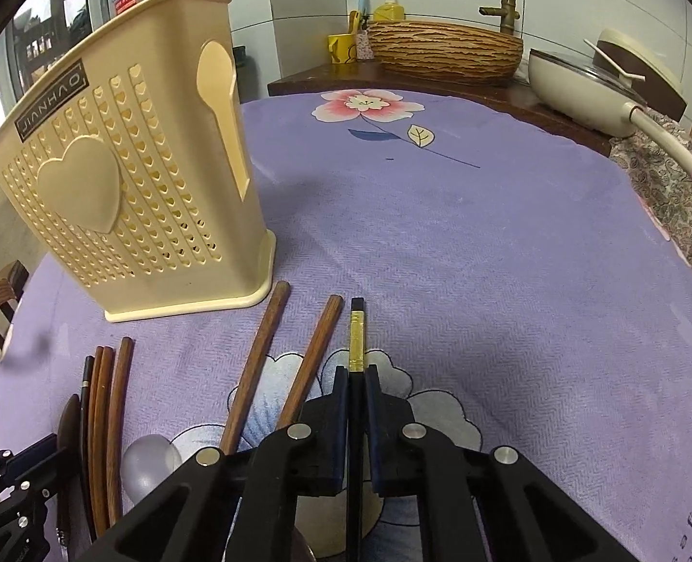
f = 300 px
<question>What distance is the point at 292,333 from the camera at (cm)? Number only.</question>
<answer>14.6</answer>
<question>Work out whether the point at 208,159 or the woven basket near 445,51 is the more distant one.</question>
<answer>woven basket near 445,51</answer>
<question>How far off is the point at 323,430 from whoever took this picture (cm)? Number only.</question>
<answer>7.6</answer>
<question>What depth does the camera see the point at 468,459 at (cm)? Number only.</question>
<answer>6.3</answer>
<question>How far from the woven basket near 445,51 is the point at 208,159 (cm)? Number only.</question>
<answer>58.7</answer>
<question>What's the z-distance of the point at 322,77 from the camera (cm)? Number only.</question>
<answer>59.4</answer>
